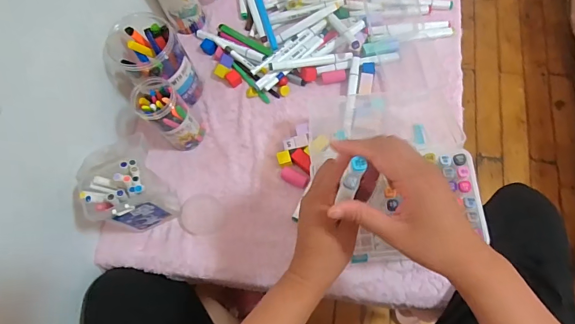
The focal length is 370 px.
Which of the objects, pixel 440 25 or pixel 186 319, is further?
pixel 440 25

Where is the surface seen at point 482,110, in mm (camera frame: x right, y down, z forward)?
(607, -158, 1121)

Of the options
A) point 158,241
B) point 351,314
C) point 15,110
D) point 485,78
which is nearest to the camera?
point 15,110

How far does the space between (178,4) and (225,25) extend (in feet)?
0.297

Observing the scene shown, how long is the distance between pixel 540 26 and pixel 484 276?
1.297m

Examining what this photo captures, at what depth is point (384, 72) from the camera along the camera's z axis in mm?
634

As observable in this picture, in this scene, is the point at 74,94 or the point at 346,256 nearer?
the point at 346,256

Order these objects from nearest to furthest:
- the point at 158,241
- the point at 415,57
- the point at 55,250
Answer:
1. the point at 55,250
2. the point at 158,241
3. the point at 415,57

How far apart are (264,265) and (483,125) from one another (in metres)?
0.889

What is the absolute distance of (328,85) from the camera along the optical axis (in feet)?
2.084

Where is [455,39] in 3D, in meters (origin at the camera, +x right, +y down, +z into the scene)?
(0.301, -0.218, 0.646)

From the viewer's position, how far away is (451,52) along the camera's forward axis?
0.642 meters

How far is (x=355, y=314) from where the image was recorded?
95.5 centimetres

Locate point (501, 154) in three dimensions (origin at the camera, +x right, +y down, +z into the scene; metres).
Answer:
(0.636, -0.023, 1.068)

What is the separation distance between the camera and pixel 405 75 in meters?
0.632

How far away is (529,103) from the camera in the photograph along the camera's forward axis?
1103 mm

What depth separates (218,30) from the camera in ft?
2.313

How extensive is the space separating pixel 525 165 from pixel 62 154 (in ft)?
3.711

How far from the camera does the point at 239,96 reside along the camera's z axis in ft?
2.150

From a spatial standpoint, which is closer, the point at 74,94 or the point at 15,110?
the point at 15,110

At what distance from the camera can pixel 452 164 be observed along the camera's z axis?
1.352ft

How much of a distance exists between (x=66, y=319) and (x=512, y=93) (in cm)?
124.3

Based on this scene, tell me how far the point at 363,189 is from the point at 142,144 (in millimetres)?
340
